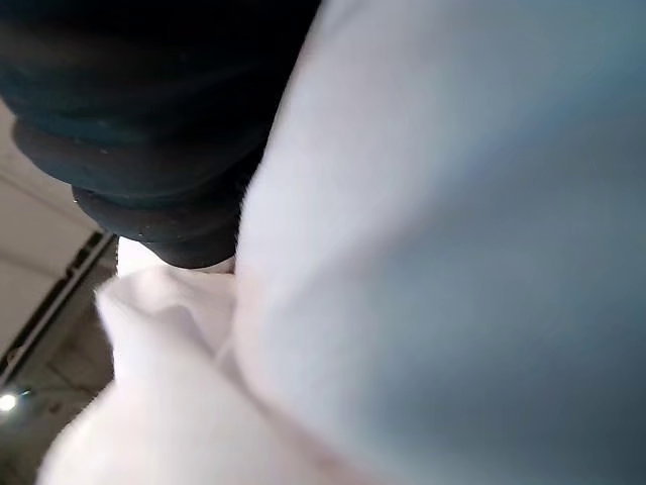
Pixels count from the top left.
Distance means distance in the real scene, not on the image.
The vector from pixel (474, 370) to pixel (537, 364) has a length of 1.2 centimeters.
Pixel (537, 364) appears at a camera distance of 6.6 centimeters.
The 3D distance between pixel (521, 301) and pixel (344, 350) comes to 3.9 centimeters.
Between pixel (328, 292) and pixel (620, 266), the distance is 5.8 centimeters.
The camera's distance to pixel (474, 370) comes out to 6.8 centimeters.
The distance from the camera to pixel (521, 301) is 6.7 centimeters.
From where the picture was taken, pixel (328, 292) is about 7.6 centimeters away.
